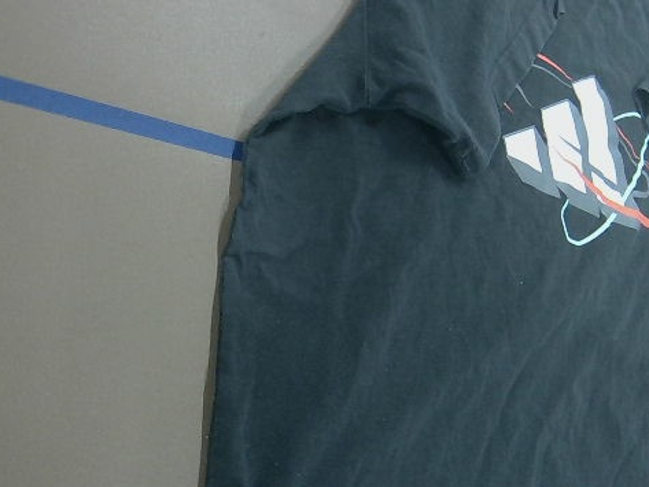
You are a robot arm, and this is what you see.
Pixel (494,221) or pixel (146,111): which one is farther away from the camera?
pixel (494,221)
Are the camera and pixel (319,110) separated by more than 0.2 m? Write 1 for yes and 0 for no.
1
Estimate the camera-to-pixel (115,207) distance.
0.271 m
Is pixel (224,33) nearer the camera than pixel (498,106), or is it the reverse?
pixel (224,33)
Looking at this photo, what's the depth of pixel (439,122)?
0.365 m
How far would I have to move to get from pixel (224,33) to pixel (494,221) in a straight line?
0.206 m
